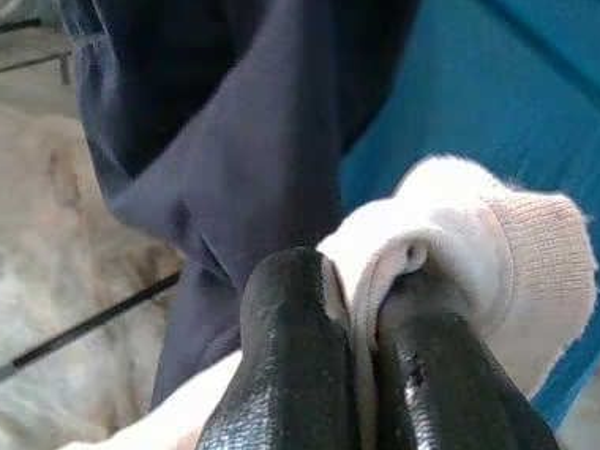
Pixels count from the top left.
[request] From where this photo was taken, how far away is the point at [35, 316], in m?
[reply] Its depth is about 0.89 m.
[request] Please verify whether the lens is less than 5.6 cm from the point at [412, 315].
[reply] no
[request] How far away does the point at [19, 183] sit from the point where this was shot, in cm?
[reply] Roughly 107 cm from the viewpoint.
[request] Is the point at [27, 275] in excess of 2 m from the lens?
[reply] no
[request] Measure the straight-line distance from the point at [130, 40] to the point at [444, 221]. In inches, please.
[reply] My estimate is 7 in.
